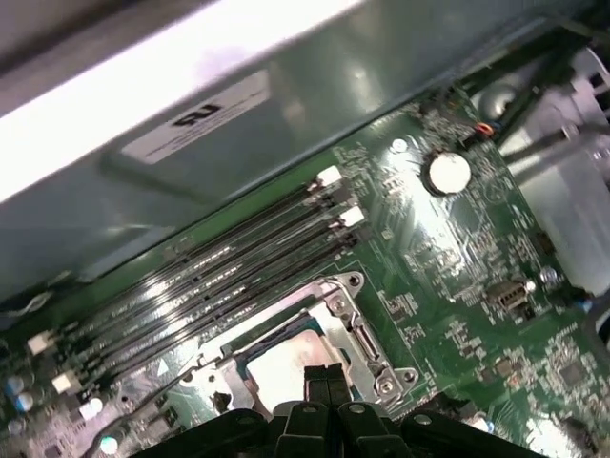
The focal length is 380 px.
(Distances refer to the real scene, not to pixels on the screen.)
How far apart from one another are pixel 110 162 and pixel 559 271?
210 mm

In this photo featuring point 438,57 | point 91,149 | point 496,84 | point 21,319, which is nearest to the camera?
point 91,149

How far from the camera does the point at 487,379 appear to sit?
0.190 metres

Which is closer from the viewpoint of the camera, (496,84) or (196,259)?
(196,259)

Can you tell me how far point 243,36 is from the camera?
0.061 m

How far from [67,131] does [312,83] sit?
5.3 centimetres

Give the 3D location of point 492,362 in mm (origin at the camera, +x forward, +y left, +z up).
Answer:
(191, -96, -66)

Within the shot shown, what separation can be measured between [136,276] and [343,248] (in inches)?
3.94

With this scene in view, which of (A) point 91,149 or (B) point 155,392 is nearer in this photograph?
(A) point 91,149

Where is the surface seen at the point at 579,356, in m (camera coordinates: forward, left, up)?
(0.193, -0.142, -0.064)

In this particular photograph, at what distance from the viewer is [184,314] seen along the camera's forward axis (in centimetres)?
18.2

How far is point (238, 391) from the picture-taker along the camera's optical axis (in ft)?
0.585

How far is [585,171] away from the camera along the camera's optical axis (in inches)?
8.11

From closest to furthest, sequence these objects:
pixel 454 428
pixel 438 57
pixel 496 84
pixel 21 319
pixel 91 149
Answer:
pixel 91 149, pixel 454 428, pixel 438 57, pixel 21 319, pixel 496 84

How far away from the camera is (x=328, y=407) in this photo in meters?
0.118

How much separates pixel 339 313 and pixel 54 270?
120mm

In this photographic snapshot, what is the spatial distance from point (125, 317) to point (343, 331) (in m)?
0.105

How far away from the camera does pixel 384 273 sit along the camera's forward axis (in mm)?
188

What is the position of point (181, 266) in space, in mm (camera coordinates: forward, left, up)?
(181, 58, -16)

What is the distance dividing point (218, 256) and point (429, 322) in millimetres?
109

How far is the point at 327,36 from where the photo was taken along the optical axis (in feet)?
0.231

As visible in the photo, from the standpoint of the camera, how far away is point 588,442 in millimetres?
191

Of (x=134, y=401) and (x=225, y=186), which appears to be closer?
(x=225, y=186)
